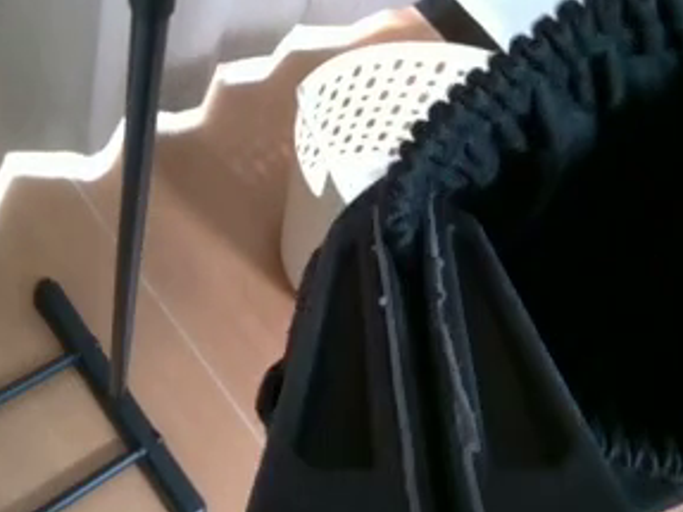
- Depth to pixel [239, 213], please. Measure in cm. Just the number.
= 133.9
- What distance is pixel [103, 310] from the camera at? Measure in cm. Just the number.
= 117.3
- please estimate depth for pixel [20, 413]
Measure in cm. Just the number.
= 106.3
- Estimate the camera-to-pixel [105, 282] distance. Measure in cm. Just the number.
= 119.7
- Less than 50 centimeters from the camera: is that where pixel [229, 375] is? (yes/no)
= no
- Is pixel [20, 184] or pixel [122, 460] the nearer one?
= pixel [122, 460]
